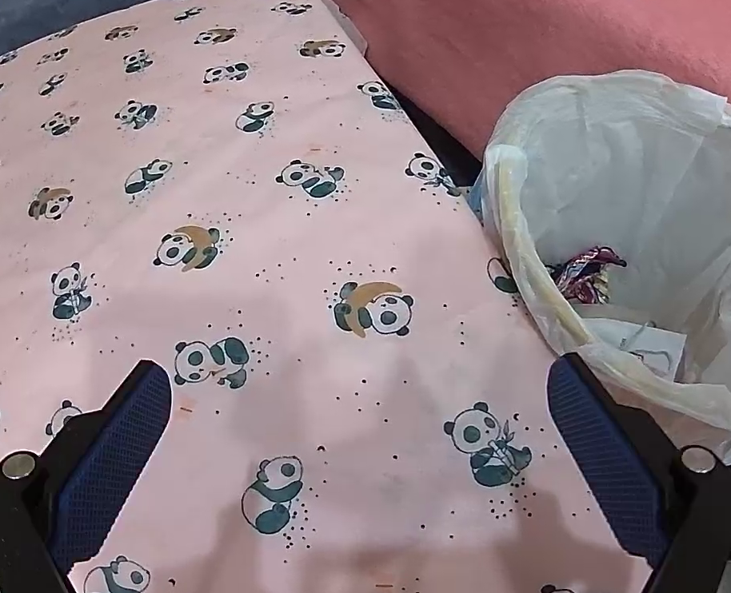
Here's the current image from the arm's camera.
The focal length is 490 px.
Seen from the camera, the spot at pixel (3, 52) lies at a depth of 18.7in.
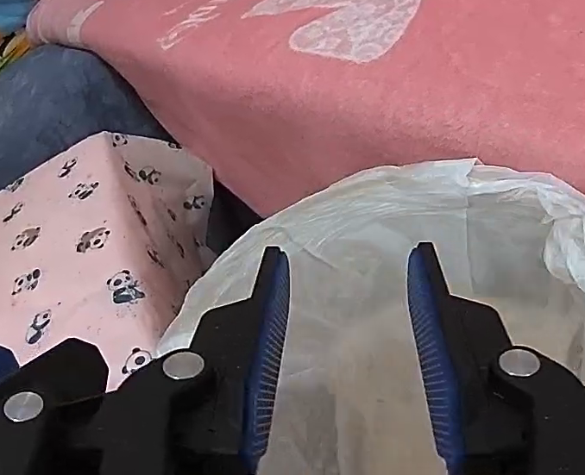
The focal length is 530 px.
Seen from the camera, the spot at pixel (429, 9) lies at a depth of 15.8in.
